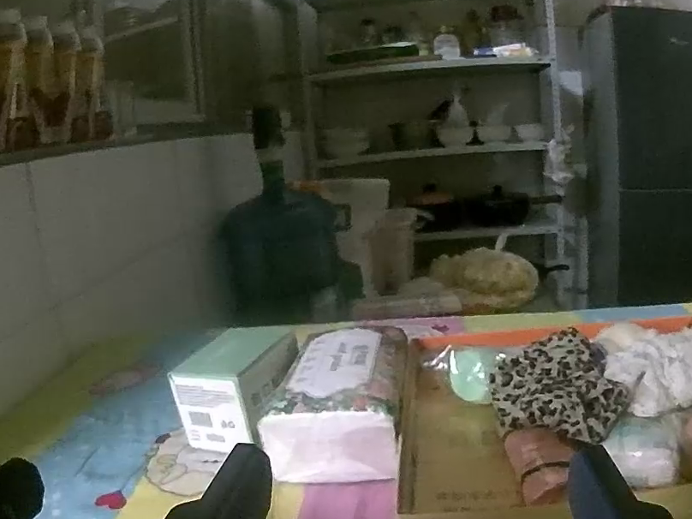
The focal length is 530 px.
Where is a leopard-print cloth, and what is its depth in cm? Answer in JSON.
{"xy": [551, 391], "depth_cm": 31.2}
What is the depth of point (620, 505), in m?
0.093
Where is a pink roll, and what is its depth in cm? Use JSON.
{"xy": [534, 464], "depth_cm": 28.8}
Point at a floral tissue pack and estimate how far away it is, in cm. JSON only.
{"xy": [337, 413], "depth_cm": 30.5}
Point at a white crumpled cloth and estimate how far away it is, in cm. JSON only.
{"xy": [671, 374], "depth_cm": 30.1}
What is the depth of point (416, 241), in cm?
211.6
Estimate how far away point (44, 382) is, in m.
0.516
